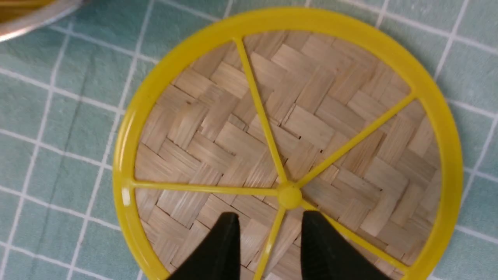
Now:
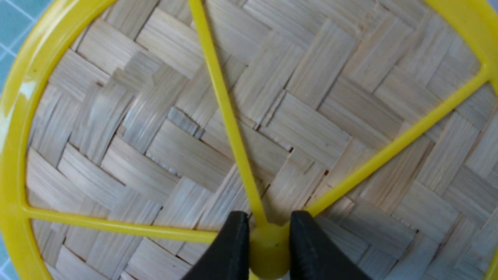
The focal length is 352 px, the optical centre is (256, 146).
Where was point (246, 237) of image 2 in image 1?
on the gripper
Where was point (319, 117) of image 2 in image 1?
moved
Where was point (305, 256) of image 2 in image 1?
on the gripper
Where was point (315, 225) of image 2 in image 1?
on the gripper
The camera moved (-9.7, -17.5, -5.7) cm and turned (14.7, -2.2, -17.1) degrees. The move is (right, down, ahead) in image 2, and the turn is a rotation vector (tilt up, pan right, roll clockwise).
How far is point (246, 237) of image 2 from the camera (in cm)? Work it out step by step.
Same point in image 1: it moves with the camera, so can't triangulate
Estimated depth ≈ 10.0 cm
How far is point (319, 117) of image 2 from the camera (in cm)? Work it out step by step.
Same point in image 1: it moved, so can't triangulate
Estimated depth ≈ 14.0 cm
